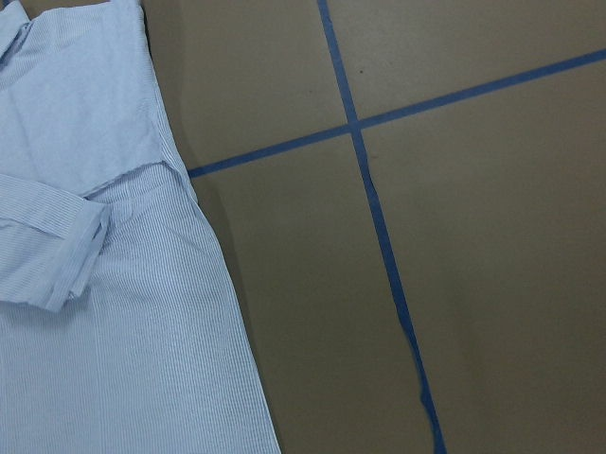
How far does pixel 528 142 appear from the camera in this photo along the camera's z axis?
0.390 meters

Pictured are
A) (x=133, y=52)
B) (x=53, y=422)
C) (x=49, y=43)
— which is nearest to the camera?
(x=53, y=422)

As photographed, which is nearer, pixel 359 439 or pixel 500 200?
pixel 359 439

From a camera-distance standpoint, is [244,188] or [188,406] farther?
[244,188]

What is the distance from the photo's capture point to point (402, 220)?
0.396 meters

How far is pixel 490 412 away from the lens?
13.53 inches

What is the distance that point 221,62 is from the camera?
1.575 feet

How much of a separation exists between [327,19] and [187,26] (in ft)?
0.532

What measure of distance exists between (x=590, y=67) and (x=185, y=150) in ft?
1.301

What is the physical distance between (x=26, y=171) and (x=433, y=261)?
1.463 feet

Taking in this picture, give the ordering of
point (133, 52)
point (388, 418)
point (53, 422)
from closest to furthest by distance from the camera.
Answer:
point (388, 418)
point (53, 422)
point (133, 52)

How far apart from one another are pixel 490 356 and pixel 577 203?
14.9 centimetres

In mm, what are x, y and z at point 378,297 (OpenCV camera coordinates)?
(65, 63, 383)

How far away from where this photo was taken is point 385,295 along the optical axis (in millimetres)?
382

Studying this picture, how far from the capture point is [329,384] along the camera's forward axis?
37.3 cm

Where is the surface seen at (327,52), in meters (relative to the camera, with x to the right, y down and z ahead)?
(0.024, -0.180, 0.456)

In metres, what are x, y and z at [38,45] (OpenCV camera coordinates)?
(-0.328, -0.222, 0.538)

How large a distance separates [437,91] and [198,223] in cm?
26.6

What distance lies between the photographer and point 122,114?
47.2cm

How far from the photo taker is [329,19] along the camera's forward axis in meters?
0.465

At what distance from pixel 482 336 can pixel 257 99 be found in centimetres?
31.3

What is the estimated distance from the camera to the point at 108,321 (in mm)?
428

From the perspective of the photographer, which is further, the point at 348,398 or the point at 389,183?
the point at 389,183
